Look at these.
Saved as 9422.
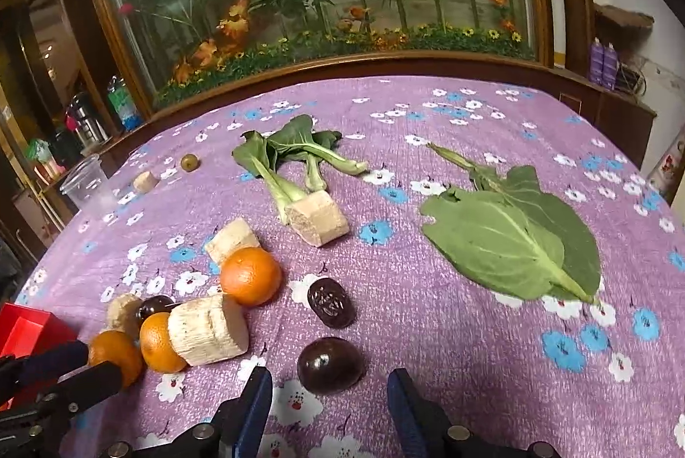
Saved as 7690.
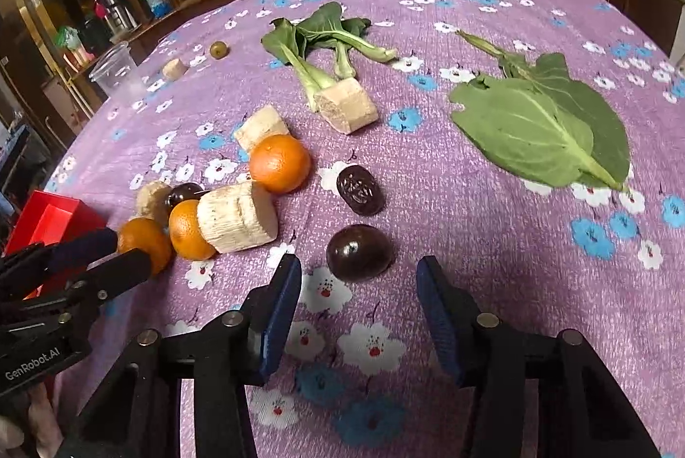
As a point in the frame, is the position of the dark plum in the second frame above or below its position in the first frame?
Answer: above
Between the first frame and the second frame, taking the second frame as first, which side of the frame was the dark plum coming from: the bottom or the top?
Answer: the top
